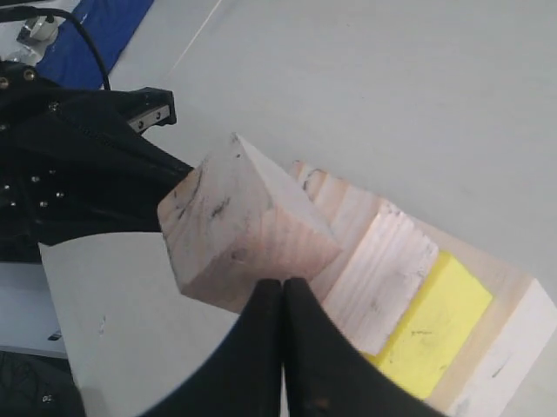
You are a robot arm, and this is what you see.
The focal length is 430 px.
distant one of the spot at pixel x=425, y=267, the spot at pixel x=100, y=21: the spot at pixel x=100, y=21
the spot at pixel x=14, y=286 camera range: 122 centimeters
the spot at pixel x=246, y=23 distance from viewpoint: 67 centimeters
